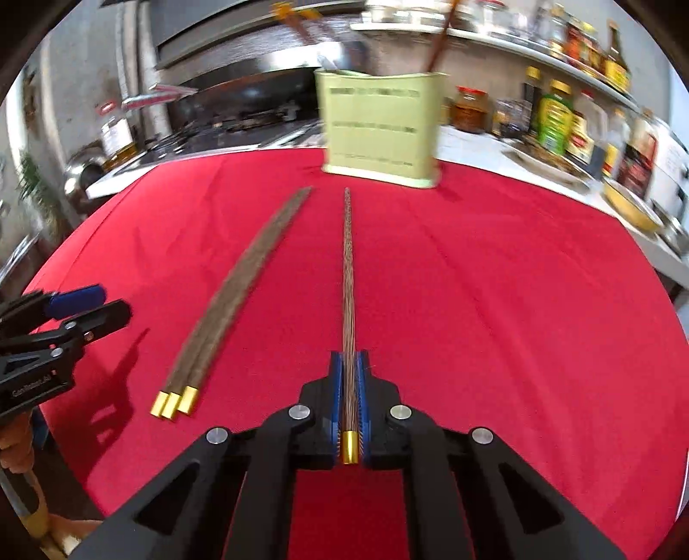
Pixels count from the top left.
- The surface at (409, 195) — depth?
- The surface at (409, 195) sits about 26.1 centimetres away.
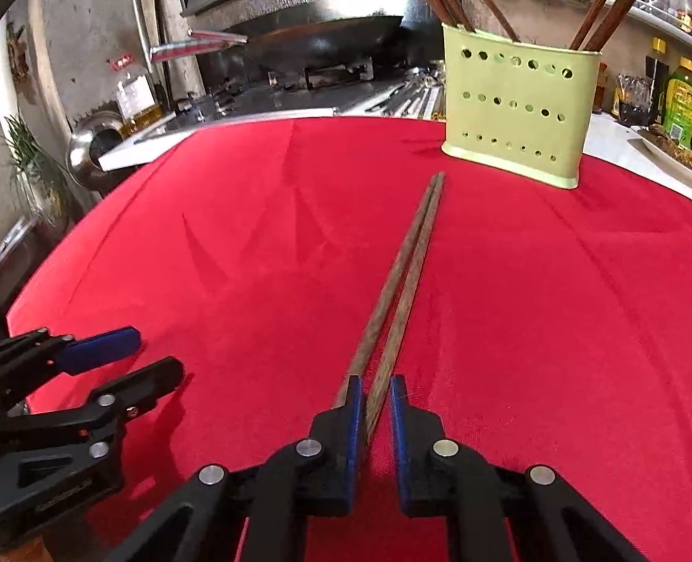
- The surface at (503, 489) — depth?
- The surface at (503, 489) sits about 5.7 centimetres away.
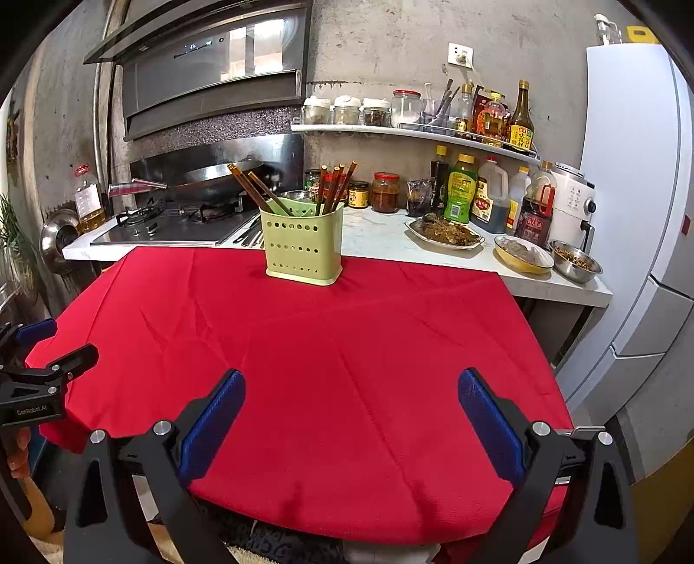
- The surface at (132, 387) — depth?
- The surface at (132, 387) sits about 26.1 centimetres away.
